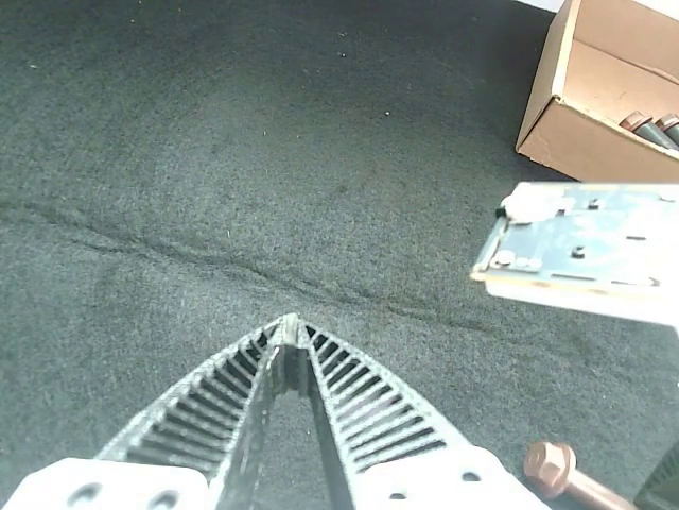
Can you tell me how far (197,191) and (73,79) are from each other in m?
0.11

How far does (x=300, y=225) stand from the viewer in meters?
0.27

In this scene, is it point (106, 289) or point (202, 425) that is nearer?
point (202, 425)

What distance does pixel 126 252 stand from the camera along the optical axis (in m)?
0.24

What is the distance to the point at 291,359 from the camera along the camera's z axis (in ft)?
0.40

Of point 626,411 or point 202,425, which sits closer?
point 202,425

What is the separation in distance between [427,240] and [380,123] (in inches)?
3.57

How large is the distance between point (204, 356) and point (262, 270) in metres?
0.05

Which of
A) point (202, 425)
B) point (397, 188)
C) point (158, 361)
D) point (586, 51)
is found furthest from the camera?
point (586, 51)

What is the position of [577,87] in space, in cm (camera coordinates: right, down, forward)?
(19.4, -12.7, 38.1)

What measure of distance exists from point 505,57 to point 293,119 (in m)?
0.20

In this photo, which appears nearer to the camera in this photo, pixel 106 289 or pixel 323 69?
pixel 106 289

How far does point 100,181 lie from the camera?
258mm

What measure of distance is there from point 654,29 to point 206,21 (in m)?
0.36

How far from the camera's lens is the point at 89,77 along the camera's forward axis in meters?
0.29

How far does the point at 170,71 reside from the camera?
0.31 meters

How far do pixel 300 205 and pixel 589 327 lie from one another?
17.6 centimetres

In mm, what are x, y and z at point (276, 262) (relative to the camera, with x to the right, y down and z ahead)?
(-29, 7, 252)

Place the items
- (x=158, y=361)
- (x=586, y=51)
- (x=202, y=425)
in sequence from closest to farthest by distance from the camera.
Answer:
(x=202, y=425), (x=158, y=361), (x=586, y=51)

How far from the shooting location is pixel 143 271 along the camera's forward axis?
9.27 inches

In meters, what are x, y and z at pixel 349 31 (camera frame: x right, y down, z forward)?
(0.014, -0.165, 0.365)

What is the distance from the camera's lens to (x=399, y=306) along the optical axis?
0.25 meters

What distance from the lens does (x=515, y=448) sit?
226 millimetres
